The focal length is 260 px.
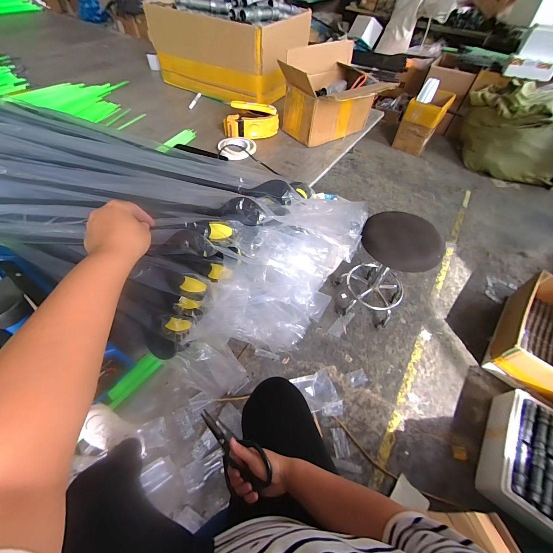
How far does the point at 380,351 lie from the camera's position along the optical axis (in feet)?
3.849

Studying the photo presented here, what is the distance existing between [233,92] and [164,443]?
1297mm

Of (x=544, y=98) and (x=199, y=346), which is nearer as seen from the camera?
(x=199, y=346)

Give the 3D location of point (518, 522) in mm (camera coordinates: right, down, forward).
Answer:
(720, 731, 768)

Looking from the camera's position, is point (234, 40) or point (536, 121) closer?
point (234, 40)

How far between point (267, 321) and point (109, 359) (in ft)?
0.709

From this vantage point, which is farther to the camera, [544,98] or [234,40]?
[544,98]

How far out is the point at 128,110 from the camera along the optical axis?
855 millimetres

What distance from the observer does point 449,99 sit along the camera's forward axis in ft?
6.332

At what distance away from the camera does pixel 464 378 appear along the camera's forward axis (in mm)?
1046

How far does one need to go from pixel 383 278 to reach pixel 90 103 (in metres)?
1.298

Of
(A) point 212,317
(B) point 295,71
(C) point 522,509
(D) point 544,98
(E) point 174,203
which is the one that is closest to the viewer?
(A) point 212,317

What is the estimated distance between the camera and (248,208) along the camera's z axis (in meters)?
0.394

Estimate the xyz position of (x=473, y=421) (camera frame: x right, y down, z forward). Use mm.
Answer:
(726, 536, 951)

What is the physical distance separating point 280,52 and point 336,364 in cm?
118.2

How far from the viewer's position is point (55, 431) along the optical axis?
0.629 ft

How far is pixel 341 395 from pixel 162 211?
3.245 feet

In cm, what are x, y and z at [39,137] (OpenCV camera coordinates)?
(-53.8, -31.6, 58.5)

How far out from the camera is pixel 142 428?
3.170ft

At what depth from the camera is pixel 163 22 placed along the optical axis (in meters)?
0.851

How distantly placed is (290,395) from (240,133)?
74.8 cm

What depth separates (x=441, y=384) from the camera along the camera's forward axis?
1.056 m

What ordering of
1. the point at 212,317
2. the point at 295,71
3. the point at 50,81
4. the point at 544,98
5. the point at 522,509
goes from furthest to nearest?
1. the point at 544,98
2. the point at 50,81
3. the point at 522,509
4. the point at 295,71
5. the point at 212,317
